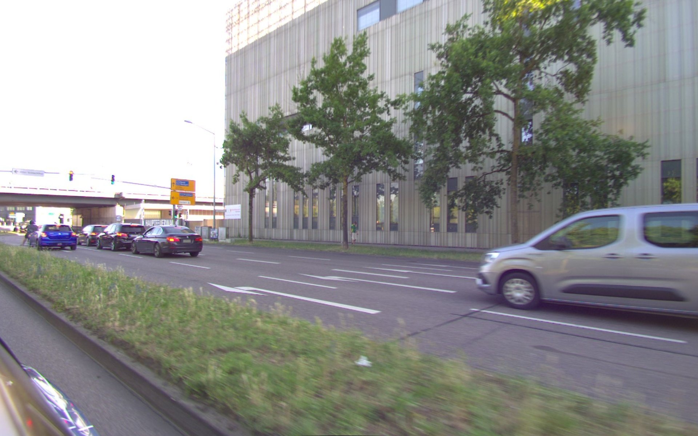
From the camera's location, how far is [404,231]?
89.2 ft

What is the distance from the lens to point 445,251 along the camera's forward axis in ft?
69.2

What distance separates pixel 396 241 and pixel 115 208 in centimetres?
7185

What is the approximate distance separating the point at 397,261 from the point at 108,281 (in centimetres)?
1232

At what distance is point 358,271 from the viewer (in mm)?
12372

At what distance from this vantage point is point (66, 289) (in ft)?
22.8

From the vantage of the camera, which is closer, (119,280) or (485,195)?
(119,280)

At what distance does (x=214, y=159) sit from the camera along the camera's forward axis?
32.4m

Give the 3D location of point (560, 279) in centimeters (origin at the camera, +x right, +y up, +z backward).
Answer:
(358, -101, -599)

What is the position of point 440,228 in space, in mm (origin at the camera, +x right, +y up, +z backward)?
(6708, -784, -25185)

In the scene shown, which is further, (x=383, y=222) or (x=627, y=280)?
(x=383, y=222)

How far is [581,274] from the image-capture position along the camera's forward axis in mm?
5740

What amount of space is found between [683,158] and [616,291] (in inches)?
674

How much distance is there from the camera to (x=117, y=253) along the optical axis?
65.7 feet

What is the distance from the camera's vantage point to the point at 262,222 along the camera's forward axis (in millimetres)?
38778

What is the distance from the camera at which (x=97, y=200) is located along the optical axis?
6691 cm

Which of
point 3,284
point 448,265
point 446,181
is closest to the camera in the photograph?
point 3,284

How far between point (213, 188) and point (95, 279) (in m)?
26.1

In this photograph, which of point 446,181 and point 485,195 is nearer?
point 446,181

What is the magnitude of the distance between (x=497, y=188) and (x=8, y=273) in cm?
1951

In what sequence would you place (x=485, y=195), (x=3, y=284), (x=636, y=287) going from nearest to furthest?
(x=636, y=287), (x=3, y=284), (x=485, y=195)

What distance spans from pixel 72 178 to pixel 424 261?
97.5 feet

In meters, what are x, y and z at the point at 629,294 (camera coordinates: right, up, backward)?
(4.13, -1.09, -5.24)
